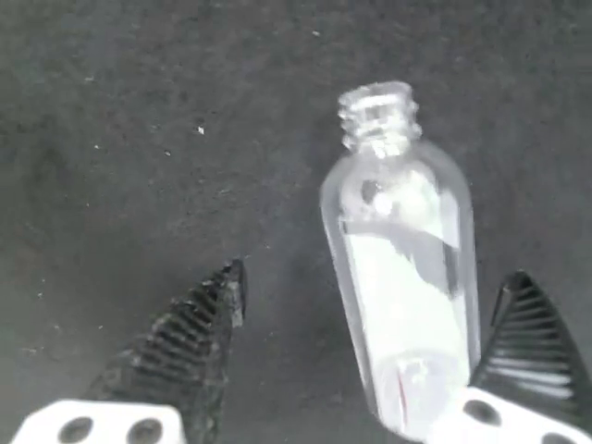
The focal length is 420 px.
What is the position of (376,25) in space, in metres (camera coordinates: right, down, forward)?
(0.025, -0.056, 0.121)

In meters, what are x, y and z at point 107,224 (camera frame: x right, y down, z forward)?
(-0.065, 0.002, 0.150)

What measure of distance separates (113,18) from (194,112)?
0.033m

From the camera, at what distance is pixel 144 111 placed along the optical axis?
0.432 ft

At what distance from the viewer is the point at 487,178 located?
0.472 ft

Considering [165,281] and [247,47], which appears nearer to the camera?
[247,47]

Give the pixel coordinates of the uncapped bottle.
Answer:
[400, 240]

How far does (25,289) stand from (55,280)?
0.013 m

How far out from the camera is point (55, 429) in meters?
0.072

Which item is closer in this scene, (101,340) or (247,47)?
(247,47)

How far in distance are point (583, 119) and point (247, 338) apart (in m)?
0.144

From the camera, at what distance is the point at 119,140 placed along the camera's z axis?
0.446 feet

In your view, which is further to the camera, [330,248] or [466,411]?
[330,248]

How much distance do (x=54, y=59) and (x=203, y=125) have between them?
4.6cm

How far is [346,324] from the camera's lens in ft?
0.566

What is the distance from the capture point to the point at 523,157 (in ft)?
0.463

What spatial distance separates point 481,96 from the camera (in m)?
0.131

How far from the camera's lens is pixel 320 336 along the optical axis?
0.176 metres
